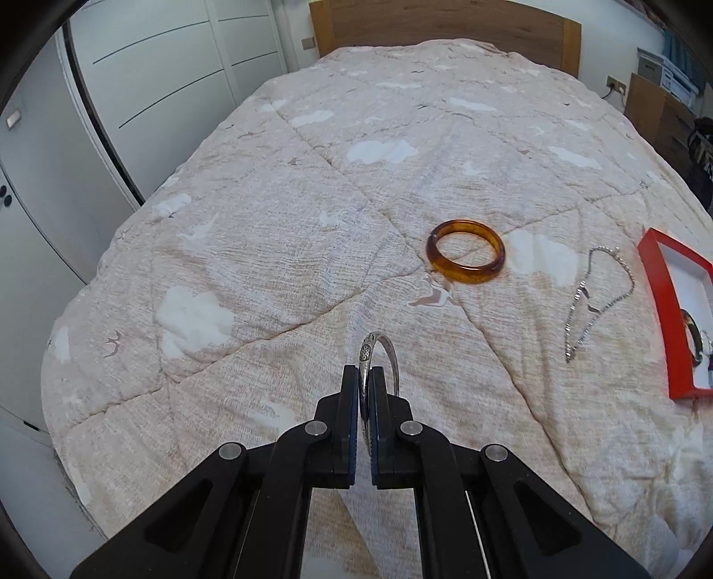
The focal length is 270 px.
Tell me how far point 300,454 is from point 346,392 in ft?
0.114

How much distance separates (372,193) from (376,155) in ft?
0.326

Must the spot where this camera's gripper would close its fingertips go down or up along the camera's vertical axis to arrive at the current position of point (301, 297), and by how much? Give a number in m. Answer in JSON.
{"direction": "up", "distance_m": 0.040}

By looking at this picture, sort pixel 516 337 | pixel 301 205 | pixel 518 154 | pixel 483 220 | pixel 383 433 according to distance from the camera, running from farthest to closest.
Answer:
pixel 518 154 → pixel 301 205 → pixel 483 220 → pixel 516 337 → pixel 383 433

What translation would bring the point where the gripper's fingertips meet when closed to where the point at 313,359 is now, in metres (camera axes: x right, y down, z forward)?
(-0.037, 0.007, 0.070)

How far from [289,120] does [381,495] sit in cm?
68.5

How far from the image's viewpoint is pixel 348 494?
0.503 feet

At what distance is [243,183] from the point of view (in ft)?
1.170

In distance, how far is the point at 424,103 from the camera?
0.483 meters

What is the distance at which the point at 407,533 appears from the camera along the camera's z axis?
0.442 feet

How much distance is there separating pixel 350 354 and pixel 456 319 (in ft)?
0.282

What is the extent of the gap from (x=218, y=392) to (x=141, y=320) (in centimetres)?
15.6

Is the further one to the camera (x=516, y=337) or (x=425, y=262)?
(x=425, y=262)

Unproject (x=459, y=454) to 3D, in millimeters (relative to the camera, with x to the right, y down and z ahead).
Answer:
(28, 44, 68)

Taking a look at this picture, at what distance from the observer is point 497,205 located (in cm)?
26.8

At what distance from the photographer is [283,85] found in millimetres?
726

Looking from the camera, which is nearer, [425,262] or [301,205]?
[425,262]

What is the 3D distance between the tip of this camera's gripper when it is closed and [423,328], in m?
0.090

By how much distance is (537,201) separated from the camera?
10.59 inches

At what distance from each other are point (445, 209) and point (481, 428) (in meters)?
0.217

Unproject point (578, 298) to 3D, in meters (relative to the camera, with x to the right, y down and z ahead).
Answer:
(0.197, -0.005, 0.194)

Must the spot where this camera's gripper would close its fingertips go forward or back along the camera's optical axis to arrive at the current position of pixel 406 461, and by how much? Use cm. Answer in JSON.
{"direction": "back", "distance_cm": 6.4}

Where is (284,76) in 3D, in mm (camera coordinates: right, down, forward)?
(-318, -931, 805)

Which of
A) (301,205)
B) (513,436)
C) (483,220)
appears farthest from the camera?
(301,205)

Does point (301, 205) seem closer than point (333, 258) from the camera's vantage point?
No

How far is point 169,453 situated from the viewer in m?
0.169

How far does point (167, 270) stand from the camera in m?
0.269
